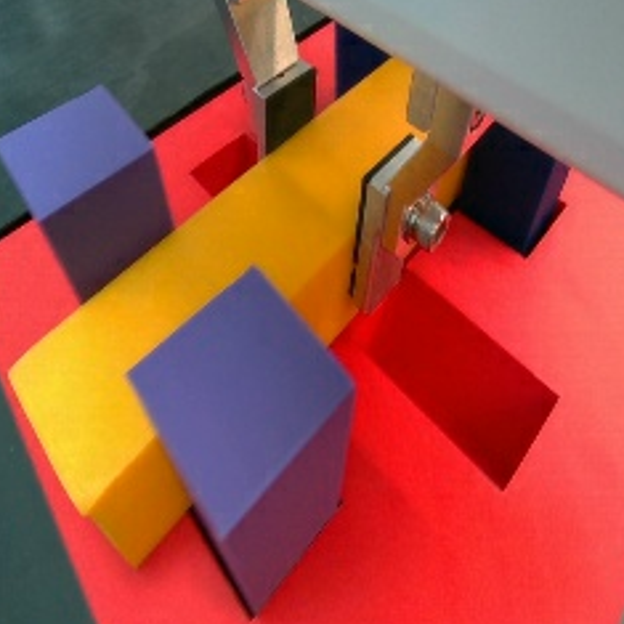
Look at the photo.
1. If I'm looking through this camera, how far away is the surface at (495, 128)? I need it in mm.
Around 149 mm.
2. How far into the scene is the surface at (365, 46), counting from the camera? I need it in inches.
Looks like 7.0 in.
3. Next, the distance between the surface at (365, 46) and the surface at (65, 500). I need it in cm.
The distance is about 16.9 cm.
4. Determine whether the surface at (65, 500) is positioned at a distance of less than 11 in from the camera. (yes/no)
Yes.
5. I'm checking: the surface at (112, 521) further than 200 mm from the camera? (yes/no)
No.
